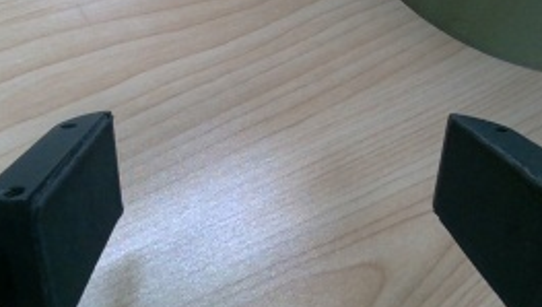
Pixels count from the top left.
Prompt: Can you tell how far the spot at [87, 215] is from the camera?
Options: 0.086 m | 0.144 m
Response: 0.086 m

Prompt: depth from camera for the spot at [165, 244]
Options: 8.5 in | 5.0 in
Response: 5.0 in

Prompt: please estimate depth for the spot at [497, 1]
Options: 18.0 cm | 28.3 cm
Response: 18.0 cm

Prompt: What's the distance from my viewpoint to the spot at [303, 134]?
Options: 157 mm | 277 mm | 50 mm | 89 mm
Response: 157 mm

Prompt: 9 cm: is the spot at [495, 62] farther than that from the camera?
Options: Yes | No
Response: Yes

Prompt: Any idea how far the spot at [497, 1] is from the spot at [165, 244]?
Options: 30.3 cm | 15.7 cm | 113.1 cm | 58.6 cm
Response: 15.7 cm

